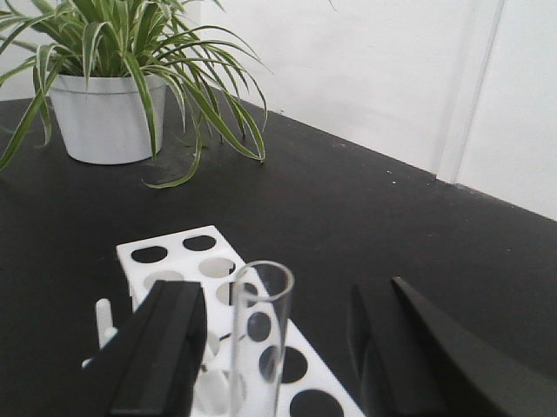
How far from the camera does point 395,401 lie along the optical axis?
74 mm

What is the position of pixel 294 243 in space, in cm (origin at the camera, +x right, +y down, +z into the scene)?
(1.9, 5.7, 47.8)

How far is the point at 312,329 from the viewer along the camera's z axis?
1.181 feet

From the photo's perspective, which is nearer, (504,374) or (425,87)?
(504,374)

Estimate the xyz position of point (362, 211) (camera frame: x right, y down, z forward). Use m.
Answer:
(0.111, 0.024, 0.560)

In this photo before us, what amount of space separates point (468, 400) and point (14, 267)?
441mm

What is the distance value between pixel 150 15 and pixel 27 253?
328 millimetres

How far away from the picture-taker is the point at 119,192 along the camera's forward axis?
0.560 m

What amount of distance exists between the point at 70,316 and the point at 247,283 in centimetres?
28.2

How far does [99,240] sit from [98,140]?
0.687 ft

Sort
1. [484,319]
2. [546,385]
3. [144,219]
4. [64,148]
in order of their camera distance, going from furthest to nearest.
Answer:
[64,148], [144,219], [484,319], [546,385]

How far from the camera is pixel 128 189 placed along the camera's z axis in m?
0.569

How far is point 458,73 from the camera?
62.4 cm

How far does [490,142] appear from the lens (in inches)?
24.10

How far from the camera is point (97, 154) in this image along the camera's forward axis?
626 millimetres

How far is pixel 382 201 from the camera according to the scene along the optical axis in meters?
0.587

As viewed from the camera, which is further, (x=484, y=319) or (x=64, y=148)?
(x=64, y=148)

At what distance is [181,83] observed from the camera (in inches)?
22.81

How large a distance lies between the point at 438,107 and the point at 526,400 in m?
0.652

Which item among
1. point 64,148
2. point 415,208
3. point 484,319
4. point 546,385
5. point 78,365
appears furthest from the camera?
point 64,148

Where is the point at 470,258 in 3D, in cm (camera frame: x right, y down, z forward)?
(21.3, 7.3, 47.6)

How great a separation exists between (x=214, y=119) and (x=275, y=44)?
287 mm

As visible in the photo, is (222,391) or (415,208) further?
(415,208)
